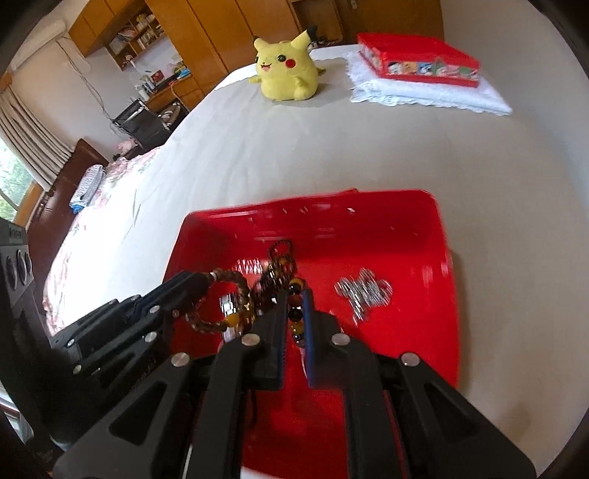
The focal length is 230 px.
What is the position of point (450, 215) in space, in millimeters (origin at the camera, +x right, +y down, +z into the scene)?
(173, -29, 207)

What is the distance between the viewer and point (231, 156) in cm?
37.4

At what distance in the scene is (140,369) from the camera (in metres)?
0.06

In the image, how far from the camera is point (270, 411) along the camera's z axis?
171mm

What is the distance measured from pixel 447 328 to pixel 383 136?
0.28m

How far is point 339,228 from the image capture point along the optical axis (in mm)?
219

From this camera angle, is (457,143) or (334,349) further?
(457,143)

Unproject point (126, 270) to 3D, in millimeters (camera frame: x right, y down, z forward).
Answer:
(-315, 54, 332)

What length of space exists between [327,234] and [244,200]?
0.456ft

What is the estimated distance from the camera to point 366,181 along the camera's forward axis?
263 mm

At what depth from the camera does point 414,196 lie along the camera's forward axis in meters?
0.16

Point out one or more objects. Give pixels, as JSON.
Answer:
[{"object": "brown bead bracelet", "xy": [221, 295]}]

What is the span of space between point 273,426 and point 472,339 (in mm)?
204

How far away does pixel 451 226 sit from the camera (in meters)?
0.20

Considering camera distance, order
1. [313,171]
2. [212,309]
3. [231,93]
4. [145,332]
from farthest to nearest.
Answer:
[231,93] > [313,171] > [212,309] > [145,332]

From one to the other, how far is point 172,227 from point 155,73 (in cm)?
314.2

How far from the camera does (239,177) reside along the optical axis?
33.7 centimetres

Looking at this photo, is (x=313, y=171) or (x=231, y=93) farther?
(x=231, y=93)
